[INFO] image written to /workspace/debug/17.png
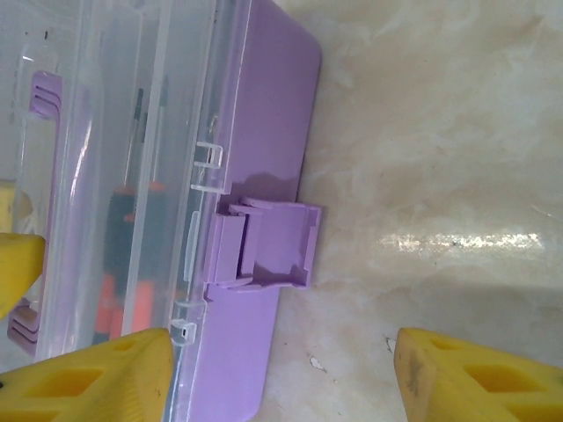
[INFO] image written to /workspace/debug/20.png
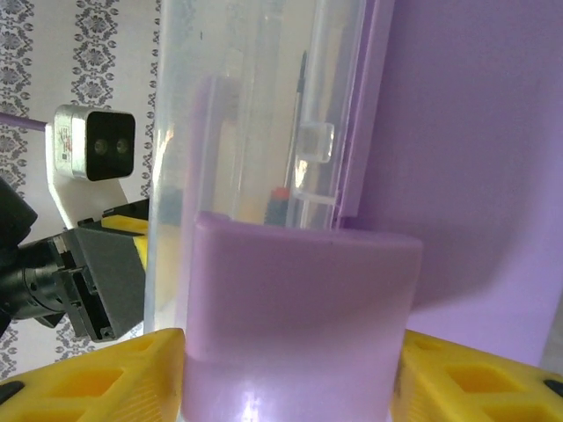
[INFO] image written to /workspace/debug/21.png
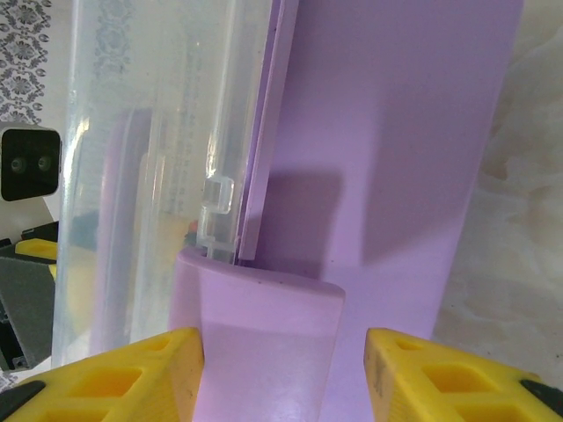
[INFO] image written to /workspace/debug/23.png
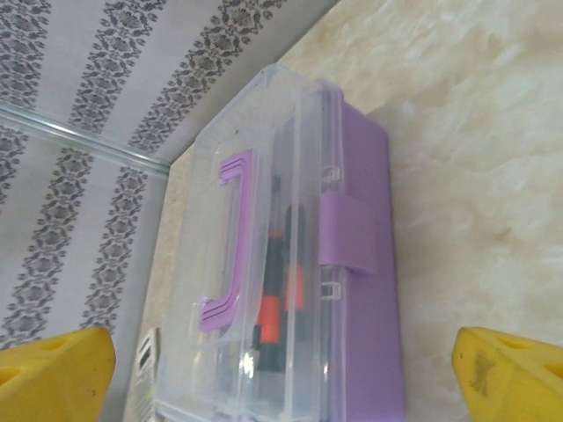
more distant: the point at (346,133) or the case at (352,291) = The point at (346,133).
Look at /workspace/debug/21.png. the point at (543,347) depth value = 0.126 m.
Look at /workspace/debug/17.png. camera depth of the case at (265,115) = 0.173 m.
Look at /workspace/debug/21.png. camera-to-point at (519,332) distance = 0.135 m.
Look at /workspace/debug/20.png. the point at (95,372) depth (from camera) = 0.070 m.
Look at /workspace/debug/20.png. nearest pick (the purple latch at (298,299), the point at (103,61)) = The purple latch at (298,299).
